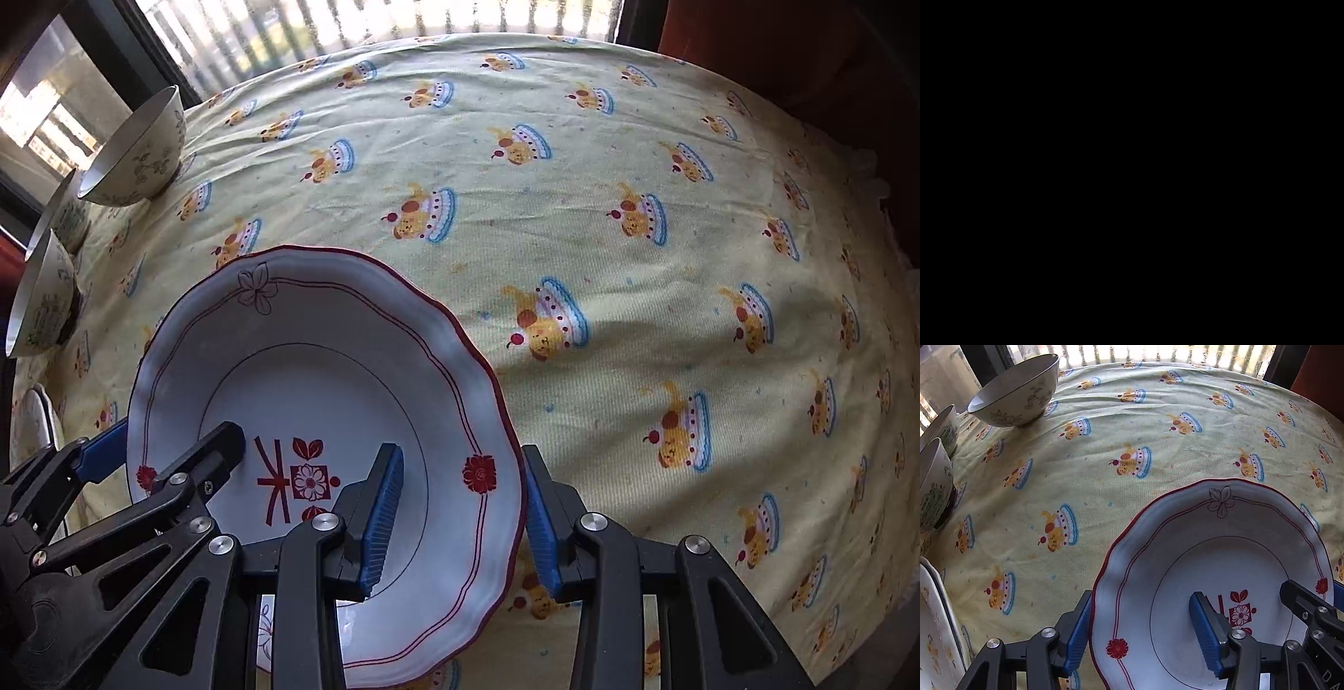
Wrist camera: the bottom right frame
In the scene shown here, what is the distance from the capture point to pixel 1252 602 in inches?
4.33

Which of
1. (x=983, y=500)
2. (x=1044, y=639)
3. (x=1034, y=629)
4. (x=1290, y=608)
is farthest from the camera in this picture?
(x=983, y=500)

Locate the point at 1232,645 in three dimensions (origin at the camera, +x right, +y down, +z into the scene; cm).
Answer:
(4.2, 5.2, 6.2)

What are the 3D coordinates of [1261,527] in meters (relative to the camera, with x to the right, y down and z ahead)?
(0.090, 0.004, 0.117)

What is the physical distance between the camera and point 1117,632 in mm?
93

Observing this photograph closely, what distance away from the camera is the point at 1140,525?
0.360ft

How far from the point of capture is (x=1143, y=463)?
0.566ft

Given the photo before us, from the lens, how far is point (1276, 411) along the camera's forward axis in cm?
21.3

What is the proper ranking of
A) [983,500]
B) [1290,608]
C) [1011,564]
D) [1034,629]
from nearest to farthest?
[1290,608], [1034,629], [1011,564], [983,500]

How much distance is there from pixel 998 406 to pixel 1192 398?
22.2 centimetres

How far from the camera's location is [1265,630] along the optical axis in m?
0.10

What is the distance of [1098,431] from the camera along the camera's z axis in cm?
19.3

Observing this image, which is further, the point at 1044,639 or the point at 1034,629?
the point at 1034,629

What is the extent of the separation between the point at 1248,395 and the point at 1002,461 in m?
0.35

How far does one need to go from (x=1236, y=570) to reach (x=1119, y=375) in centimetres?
29.6

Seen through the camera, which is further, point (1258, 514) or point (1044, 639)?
point (1258, 514)

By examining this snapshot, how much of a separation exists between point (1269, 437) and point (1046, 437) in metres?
0.26

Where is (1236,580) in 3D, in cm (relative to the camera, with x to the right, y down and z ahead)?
(7.2, 4.1, 11.7)

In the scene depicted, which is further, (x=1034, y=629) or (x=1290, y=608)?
(x=1034, y=629)

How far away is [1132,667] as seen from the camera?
3.37 inches

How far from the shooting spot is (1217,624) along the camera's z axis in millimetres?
77

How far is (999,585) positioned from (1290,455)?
338 mm

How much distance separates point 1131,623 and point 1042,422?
24.0cm
